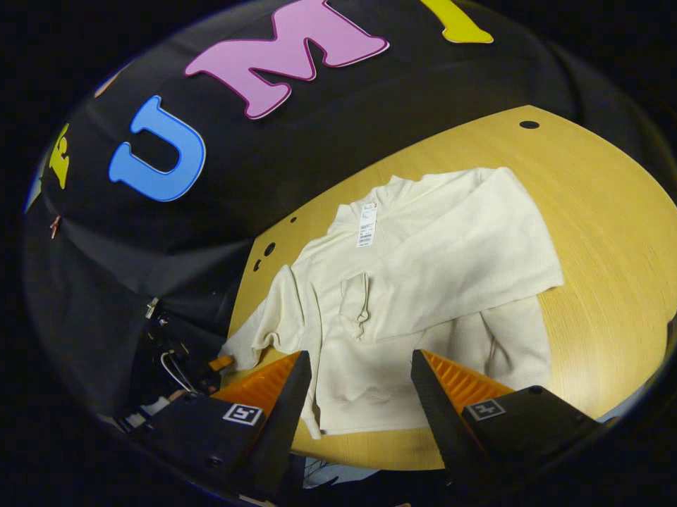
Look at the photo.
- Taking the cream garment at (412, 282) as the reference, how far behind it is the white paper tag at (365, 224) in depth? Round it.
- 15cm
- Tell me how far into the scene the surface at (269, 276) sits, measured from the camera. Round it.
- 61cm
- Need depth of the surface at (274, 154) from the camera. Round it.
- 51cm
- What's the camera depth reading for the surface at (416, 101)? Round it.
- 41cm
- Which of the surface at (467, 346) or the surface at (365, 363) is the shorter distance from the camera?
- The surface at (467, 346)
